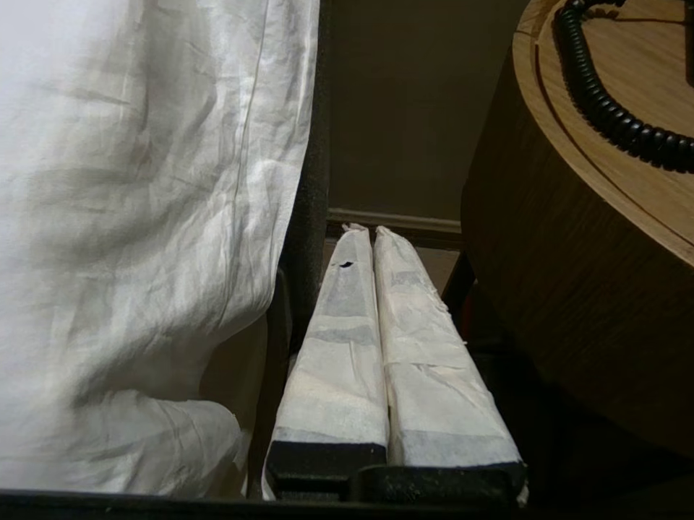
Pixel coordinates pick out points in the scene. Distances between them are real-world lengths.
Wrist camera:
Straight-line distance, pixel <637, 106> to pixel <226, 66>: 0.25 m.
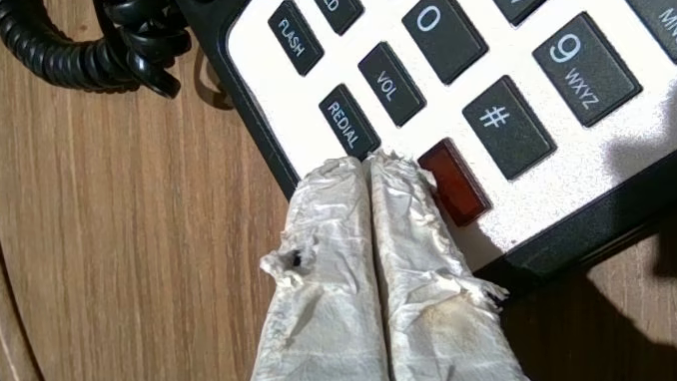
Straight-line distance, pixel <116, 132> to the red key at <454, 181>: 0.15 m.
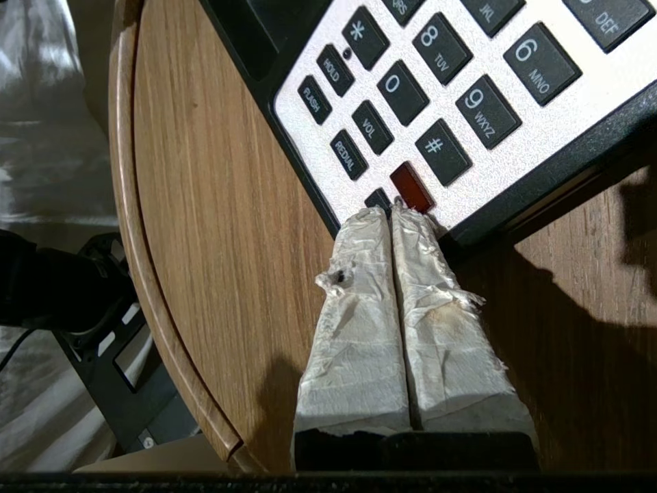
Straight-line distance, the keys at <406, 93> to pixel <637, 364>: 0.10 m.
